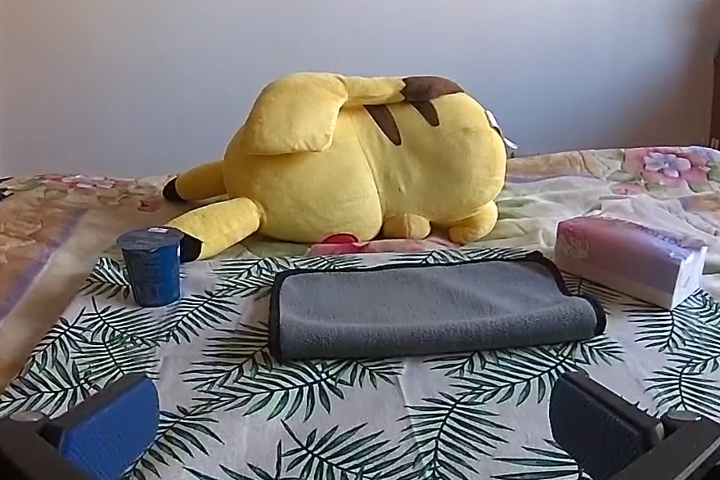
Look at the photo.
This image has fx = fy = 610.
**How wide is the yellow plush toy at pixel <361, 178>, so I know how far to open the claw?
A: 12 centimeters
B: 21 centimeters**
B

**Need the yellow plush toy at pixel <361, 178>'s length.
A: 23 centimeters
B: 89 centimeters
C: 172 centimeters
D: 46 centimeters**
D

**Could you estimate how far the tissue pack at pixel <632, 260> is from the camera?
A: 41 centimeters
B: 29 centimeters
C: 57 centimeters
D: 20 centimeters**
C

**In terms of distance to the camera, which is greater: the blue cup at pixel <150, 265> or the yellow plush toy at pixel <361, 178>?
A: the yellow plush toy
B: the blue cup**
A

**What's farther from the viewpoint: the grey towel at pixel <425, 313> or the palm-leaf cloth at pixel <319, 455>?
A: the grey towel
B: the palm-leaf cloth**
A

